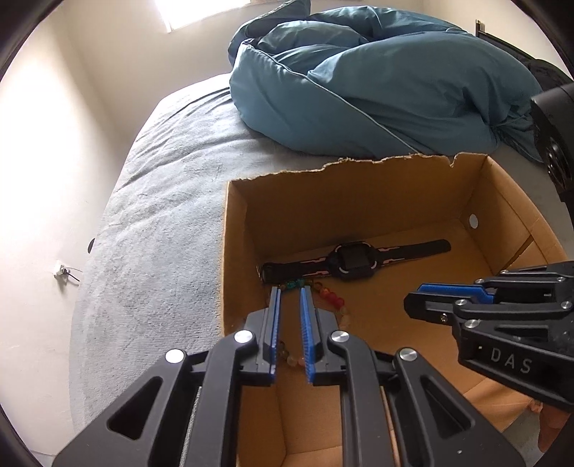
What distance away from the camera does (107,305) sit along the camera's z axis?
0.743ft

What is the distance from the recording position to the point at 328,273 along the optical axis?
0.223 metres

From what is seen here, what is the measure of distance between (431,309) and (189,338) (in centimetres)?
21.1

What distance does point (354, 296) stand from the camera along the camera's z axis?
8.23 inches

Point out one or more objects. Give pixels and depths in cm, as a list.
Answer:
- grey bed cover (161, 222): 30.4 cm
- blue duvet (377, 78): 25.7 cm

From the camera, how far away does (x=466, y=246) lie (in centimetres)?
22.1

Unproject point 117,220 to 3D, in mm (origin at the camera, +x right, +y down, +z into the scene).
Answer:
(-338, -43, 344)

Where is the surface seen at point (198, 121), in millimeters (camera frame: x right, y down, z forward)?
(-241, -326, 499)

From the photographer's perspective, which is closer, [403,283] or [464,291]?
[464,291]

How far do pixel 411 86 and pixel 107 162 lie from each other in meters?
1.713

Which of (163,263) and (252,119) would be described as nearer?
(163,263)

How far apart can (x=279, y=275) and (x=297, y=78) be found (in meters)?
0.305

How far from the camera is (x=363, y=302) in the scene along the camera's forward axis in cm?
20.5

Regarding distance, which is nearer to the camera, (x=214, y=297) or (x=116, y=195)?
(x=214, y=297)

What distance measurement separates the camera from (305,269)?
22.9 cm

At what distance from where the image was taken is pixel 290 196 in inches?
7.28

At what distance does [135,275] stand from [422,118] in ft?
1.669

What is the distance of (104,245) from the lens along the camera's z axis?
310 mm
